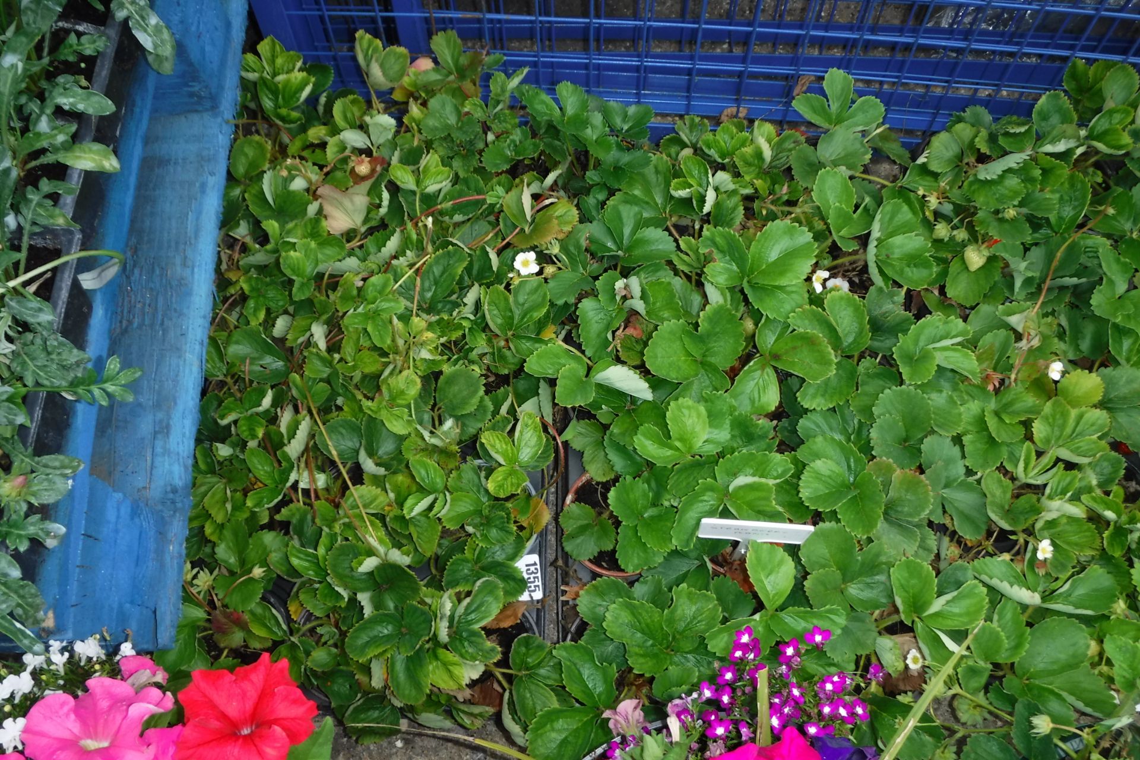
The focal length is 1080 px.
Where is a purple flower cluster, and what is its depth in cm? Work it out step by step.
Position in the image: (823, 696)
Endpoints: (778, 647), (847, 725)
Apparent span = sqrt((847 - 778)**2 + (725 - 647)**2) = 104 px
Physical span ~ 6.5 cm
Distance = focal length * physical span / apparent span = 1080 * 6.5 / 104 = 67.5 cm
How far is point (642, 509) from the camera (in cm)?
78.6
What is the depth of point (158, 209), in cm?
80.9
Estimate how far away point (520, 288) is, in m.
0.839
